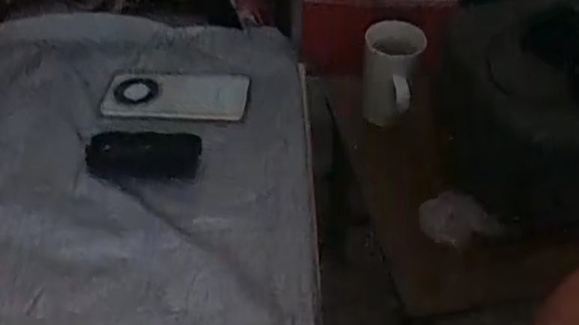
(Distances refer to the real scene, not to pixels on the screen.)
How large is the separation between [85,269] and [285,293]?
0.568 ft

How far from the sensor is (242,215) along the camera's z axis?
536 mm

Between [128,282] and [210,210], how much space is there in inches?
3.92

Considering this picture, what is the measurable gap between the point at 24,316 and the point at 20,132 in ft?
0.68

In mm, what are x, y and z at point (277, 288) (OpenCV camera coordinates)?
(-10, 106, 480)

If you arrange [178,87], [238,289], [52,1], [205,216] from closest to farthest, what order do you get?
[238,289]
[205,216]
[178,87]
[52,1]

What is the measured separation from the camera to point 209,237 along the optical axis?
20.39 inches

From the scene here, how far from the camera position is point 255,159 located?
1.883 feet

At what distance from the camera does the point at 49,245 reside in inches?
19.98

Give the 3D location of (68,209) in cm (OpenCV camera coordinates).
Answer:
(-20.3, 4.3, 52.7)

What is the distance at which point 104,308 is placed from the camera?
46.8cm

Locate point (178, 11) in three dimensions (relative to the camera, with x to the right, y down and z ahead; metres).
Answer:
(-0.201, -0.275, 1.044)

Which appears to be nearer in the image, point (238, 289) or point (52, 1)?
point (238, 289)

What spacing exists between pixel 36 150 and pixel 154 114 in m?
0.12

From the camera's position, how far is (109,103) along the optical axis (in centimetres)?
62.9

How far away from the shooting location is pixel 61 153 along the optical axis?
1.846ft

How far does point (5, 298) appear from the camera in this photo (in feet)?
1.53

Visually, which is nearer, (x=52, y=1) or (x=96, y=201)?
(x=96, y=201)

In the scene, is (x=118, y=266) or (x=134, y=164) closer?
(x=118, y=266)

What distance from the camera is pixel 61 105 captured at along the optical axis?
603mm

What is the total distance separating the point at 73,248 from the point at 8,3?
64.7cm

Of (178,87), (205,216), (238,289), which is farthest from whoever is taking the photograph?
(178,87)

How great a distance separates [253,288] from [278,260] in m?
0.03
